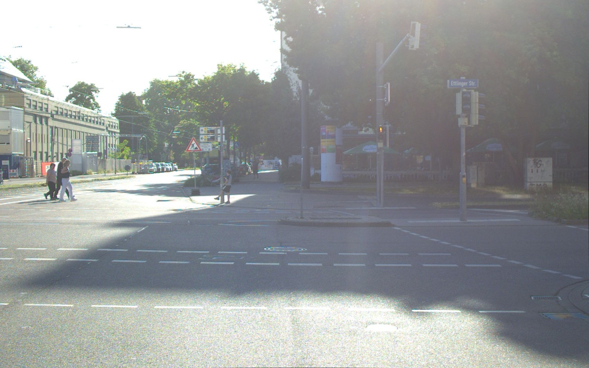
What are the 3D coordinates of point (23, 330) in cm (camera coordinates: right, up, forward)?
(-248, -137, 968)

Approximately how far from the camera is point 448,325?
415 inches

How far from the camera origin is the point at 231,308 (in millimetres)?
11439

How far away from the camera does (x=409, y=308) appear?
11.8m

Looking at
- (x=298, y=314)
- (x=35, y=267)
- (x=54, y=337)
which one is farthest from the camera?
(x=35, y=267)

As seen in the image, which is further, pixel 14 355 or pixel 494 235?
pixel 494 235

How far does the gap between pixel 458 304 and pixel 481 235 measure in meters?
10.2

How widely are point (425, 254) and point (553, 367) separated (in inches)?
390

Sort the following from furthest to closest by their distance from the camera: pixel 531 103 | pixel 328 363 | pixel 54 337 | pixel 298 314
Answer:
pixel 531 103 → pixel 298 314 → pixel 54 337 → pixel 328 363

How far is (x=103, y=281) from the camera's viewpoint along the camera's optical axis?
1383cm

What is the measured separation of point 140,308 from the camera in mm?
11371

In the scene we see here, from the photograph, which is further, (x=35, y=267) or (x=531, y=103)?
(x=531, y=103)

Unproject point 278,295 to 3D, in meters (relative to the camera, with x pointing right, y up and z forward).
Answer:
(-0.17, -1.38, 12.68)

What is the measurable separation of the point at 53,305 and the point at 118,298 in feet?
2.86

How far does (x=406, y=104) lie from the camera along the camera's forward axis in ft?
153

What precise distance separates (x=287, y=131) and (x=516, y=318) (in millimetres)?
61899

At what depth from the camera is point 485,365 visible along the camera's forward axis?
28.0 feet

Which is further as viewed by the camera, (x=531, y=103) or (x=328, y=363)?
(x=531, y=103)

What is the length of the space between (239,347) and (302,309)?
246 cm

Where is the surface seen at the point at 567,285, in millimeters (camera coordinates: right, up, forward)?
(3694, -1399, 14124)

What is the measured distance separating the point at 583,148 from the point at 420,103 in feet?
116

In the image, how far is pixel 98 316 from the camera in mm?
10701

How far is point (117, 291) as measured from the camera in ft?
42.7
